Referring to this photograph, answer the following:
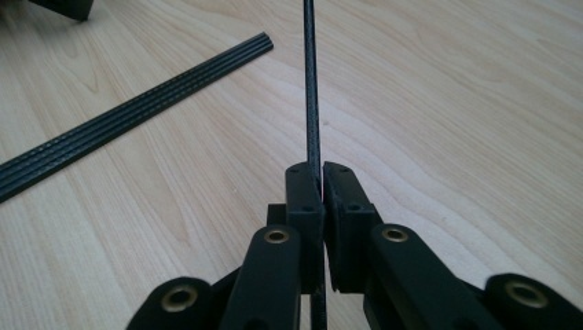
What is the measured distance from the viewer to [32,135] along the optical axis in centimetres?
20.2

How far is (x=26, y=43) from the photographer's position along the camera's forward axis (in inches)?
9.77

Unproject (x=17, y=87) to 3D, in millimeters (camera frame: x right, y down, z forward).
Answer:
(-206, -59, 224)

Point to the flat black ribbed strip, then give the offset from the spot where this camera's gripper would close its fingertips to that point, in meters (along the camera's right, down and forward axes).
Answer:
(129, 118), offset (-0.118, -0.040, 0.090)

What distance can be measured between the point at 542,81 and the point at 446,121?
8.4 centimetres

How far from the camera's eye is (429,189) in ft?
0.572

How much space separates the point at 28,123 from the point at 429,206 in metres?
0.271

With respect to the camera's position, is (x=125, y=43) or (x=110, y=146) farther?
(x=125, y=43)

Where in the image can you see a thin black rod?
[311,83]

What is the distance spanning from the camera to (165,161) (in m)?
0.189

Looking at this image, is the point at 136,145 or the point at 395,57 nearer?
the point at 136,145

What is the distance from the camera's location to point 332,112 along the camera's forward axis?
0.670 feet

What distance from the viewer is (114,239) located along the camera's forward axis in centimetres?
16.5

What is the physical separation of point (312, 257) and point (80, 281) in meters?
0.144

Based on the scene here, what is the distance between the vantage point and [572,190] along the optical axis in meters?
0.171

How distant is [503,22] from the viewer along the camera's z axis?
0.244 m

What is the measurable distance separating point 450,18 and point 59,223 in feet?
1.048

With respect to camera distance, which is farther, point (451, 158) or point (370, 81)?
point (370, 81)

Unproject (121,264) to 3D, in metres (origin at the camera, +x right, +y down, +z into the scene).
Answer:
(-0.090, 0.053, 0.159)
